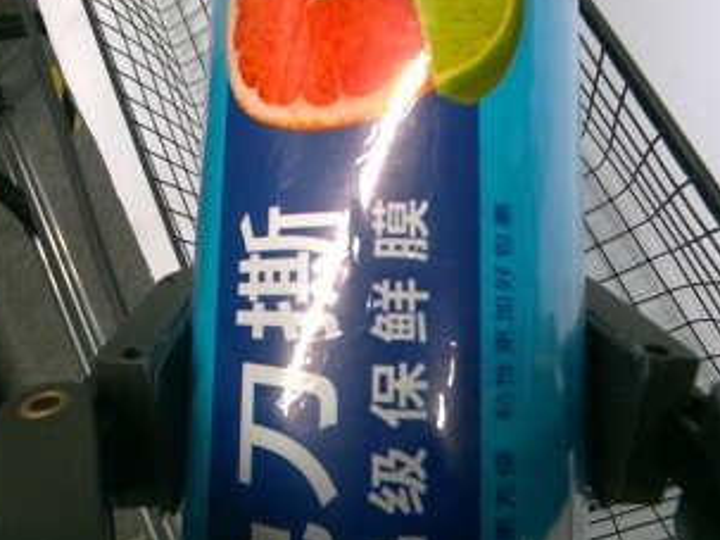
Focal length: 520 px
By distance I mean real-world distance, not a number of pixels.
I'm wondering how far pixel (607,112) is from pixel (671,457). Approximately 165 millimetres
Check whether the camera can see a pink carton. No
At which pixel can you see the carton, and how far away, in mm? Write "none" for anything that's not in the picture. (383,279), 62 millimetres
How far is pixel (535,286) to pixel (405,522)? Approximately 32 millimetres
